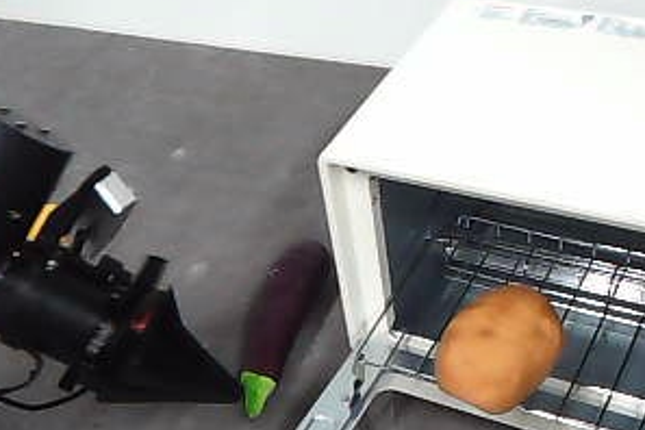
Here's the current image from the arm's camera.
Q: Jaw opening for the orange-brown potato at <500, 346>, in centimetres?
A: Roughly 6.2 centimetres.
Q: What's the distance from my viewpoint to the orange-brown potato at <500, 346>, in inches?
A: Approximately 21.5 inches.
